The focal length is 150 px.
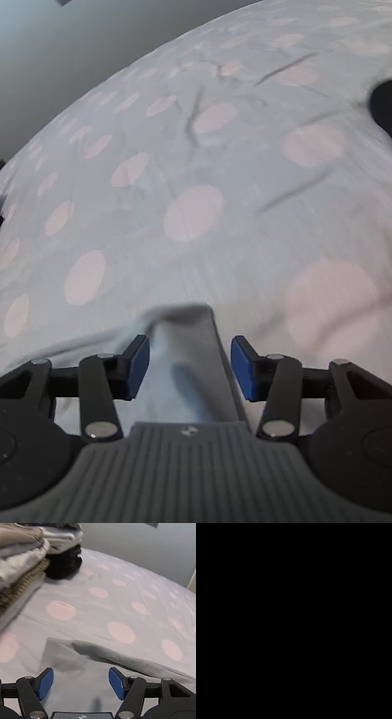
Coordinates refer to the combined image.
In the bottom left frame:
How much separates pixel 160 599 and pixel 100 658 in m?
0.55

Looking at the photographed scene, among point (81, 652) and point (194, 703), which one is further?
point (81, 652)

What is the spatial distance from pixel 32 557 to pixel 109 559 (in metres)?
0.81

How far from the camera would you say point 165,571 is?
184.4cm

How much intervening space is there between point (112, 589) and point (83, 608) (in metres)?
0.20

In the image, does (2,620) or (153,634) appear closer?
(2,620)

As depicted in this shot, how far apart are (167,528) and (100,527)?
0.88m

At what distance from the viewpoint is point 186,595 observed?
1.02 meters

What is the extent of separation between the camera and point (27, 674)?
200 mm

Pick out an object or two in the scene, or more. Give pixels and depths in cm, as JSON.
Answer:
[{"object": "grey garment", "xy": [132, 671], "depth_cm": 24.2}, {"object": "bedsheet", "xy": [122, 596], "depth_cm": 52.8}]

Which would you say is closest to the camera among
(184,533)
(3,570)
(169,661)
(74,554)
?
(3,570)

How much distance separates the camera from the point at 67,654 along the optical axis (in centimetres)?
22.2

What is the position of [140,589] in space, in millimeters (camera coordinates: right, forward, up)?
(195, 668, 144)

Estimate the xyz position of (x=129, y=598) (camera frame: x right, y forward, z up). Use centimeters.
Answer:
(11.6, 54.0, 8.2)

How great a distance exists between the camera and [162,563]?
5.921ft

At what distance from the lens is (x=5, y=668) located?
0.19m

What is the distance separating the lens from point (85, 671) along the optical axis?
21.9 centimetres

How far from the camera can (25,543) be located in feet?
0.86
